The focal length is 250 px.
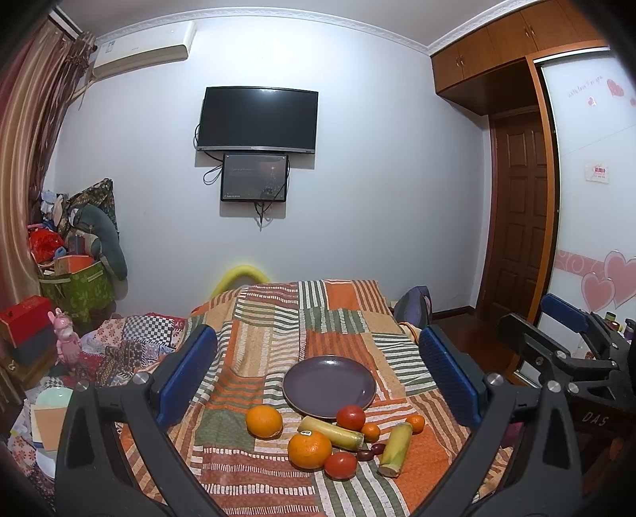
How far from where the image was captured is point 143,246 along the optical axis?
1.307 meters

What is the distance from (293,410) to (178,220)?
4.494 feet

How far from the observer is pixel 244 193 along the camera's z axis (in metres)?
1.351

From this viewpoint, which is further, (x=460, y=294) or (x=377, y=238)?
(x=460, y=294)

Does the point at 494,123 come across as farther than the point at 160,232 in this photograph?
Yes

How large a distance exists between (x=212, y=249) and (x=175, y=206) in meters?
0.375

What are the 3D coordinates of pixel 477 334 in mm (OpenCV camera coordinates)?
(1430, 694, 1776)

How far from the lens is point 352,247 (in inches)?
66.33

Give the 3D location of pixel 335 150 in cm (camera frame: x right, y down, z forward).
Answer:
(11.3, -70.4, 151.5)

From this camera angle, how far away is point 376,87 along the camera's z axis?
1481 mm

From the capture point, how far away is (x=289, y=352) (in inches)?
22.63

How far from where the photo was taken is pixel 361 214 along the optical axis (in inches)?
65.14

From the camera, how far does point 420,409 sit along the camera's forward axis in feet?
1.258

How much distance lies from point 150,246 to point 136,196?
1.143 feet

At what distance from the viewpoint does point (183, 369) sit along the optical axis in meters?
0.077

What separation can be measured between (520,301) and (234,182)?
2.375m

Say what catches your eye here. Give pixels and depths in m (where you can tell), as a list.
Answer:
- green bag (75, 286)
- wooden door (521, 214): 1.545 m
- empty purple plate (328, 386): 0.468 m
- TV (257, 118): 1.280 m
- striped patchwork cloth (270, 334): 0.649 m

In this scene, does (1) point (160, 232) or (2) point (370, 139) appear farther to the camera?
(2) point (370, 139)
